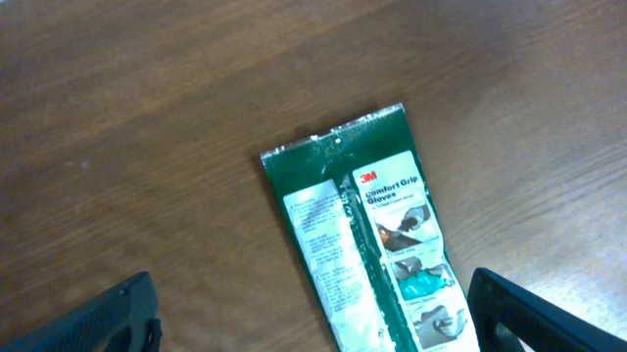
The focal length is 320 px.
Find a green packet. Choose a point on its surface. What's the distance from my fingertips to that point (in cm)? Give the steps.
Where the fingertips would meet: pixel (311, 288), depth ≈ 9.5 cm
Green packet: pixel (347, 177), depth ≈ 30.4 cm
Ahead = object depth - fingertip depth = 30.4 - 9.5 = 20.9 cm
Right of the fingertips ≈ 3.2 cm
Down from the fingertips ≈ -3.3 cm
Distance = sqrt(ahead^2 + right^2 + down^2) = sqrt(20.9^2 + 3.2^2 + (-3.3)^2) = 21.4 cm
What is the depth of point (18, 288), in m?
0.29
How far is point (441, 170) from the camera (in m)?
0.33
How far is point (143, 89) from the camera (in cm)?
30.7
